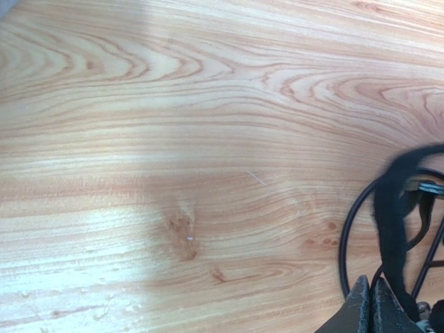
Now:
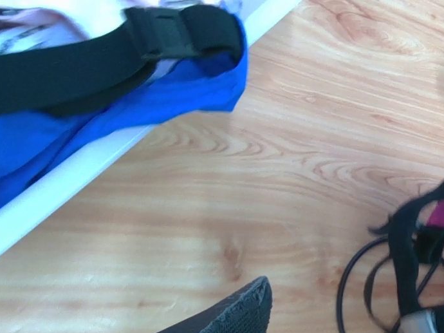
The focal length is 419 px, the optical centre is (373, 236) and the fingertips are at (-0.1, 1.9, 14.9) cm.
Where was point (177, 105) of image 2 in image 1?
out of view
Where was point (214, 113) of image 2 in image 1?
[118, 16]
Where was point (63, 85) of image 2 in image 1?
out of view
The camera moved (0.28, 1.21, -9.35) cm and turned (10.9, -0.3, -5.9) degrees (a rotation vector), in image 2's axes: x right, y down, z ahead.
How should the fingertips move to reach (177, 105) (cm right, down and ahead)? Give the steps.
Match in image 1: out of view, so can't triangulate
Estimated depth ≈ 19.2 cm
Right of the camera = (x - centre x) * depth / focal length = (177 - 373) * 19.2 / 419 = -9.0 cm
Down from the camera = (y - centre y) * depth / focal length = (105 - 236) * 19.2 / 419 = -6.0 cm
From the fingertips = (right, down, depth) - fingertips = (-9.0, -6.0, 19.2) - (-0.1, 1.9, 14.9) = (-8.9, -7.9, 4.3) cm
Would closing now pinch that exact spot? no
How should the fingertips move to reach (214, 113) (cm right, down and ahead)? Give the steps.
Match in image 1: (118, 16)
Lens distortion: small
Without the rotation = (118, 16) rotated by (-10.9, 0.3, 5.9) degrees = (159, 88)
Disparity in x = 159 - 214 = -55 px
Pixels from centre = 159 - 373 = -214 px
Depth = (focal length * move right - pixels from centre * move ahead) / disparity = (419 * 0.28 - (-214) * (-9.35)) / (-55) = (117.32 - 2000.9) / (-55) = -1883.58 / (-55) = 34.2 cm
Right of the camera = (x - centre x) * depth / focal length = (214 - 373) * 34.2 / 419 = -13.0 cm
Down from the camera = (y - centre y) * depth / focal length = (113 - 236) * 34.2 / 419 = -10.0 cm
From the fingertips = (right, down, depth) - fingertips = (-13.0, -10.0, 34.2) - (-0.1, 1.9, 14.9) = (-12.9, -11.9, 19.3) cm
Would closing now pinch that exact spot? no
